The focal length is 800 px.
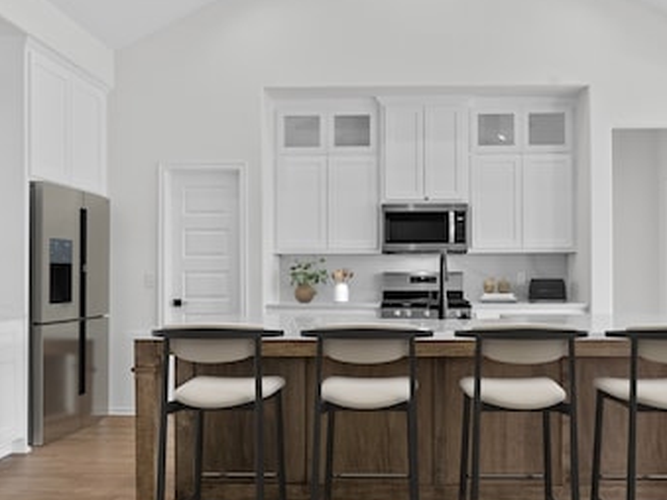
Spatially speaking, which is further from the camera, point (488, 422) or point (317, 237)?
point (317, 237)

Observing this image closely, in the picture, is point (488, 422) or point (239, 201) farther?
point (239, 201)

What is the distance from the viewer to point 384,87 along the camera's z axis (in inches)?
258

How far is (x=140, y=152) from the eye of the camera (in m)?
6.66

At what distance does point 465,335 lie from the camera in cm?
303

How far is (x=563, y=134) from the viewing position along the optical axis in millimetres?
6709

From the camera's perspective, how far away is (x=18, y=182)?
5.23 metres

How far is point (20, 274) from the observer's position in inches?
205

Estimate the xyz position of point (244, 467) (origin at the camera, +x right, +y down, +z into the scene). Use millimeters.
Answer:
(-406, 1007, 3688)

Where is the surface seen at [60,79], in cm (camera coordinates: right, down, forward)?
(-192, -120, 583)

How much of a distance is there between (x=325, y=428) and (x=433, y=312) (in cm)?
252

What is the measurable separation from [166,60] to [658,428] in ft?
15.9

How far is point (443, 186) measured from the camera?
6648mm

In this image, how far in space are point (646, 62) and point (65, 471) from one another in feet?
17.1

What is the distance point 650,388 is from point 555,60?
406cm

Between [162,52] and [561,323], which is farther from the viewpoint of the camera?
[162,52]

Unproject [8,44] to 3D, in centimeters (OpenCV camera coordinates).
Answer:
(-205, -130, 528)

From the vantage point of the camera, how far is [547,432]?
10.6 feet

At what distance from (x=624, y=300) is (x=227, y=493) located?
5600 mm

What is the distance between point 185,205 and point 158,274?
0.63 meters

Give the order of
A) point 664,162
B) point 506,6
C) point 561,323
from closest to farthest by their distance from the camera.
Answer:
point 561,323 → point 506,6 → point 664,162

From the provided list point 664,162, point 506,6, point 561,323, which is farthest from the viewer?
point 664,162

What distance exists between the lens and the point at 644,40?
20.8 ft
